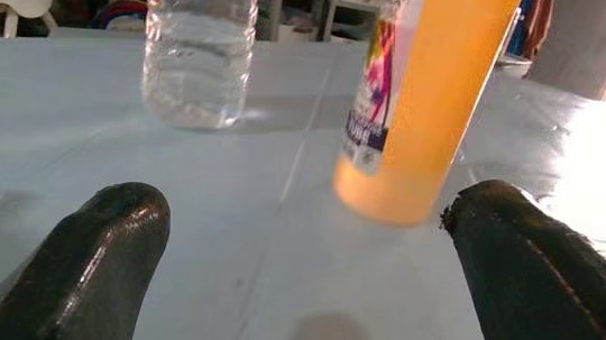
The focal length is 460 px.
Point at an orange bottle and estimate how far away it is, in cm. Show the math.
Location: (438, 70)
Edge pixels: (376, 29), (490, 75)
Apparent span = √((490 − 376)² + (75 − 29)²) = 123 px
Physical span ≈ 5.2 cm
Distance from the camera = focal length × physical span / apparent span = 460 × 5.2 / 123 = 19.4 cm
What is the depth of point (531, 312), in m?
0.07
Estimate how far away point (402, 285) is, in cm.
17.5
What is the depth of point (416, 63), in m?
0.19
